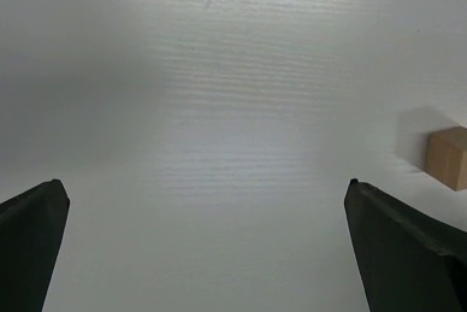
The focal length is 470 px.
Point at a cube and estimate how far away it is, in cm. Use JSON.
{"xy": [461, 158], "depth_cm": 29.5}
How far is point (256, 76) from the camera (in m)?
0.256
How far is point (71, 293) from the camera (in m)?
0.269
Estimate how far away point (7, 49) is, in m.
0.209
